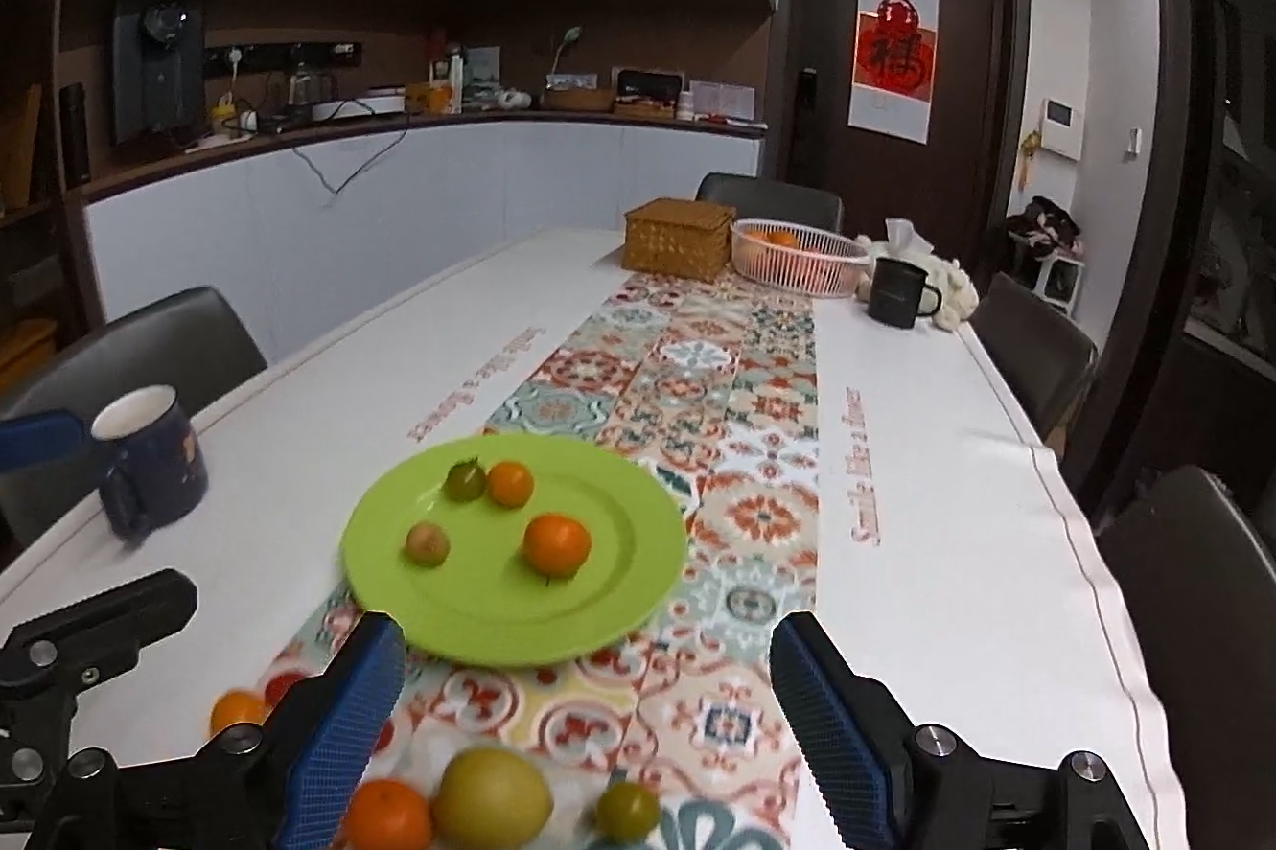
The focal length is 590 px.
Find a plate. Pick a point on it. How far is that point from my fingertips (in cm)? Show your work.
Where the fingertips would meet: pixel (592, 620), depth: about 12.9 cm
Plate: pixel (480, 608), depth: about 33.6 cm
Forward = object depth - fingertip depth = 33.6 - 12.9 = 20.7 cm
Right of the fingertips: about -6.4 cm
Down from the fingertips: about 5.2 cm
Distance = sqrt(forward^2 + right^2 + down^2) = sqrt(20.7^2 + (-6.4)^2 + 5.2^2) = 22.3 cm
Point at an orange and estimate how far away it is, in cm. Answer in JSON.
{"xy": [384, 824], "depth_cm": 19.5}
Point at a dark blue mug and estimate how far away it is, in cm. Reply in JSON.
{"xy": [155, 477], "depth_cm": 35.5}
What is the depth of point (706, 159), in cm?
176.5
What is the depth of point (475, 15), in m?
1.909
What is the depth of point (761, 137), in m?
1.709
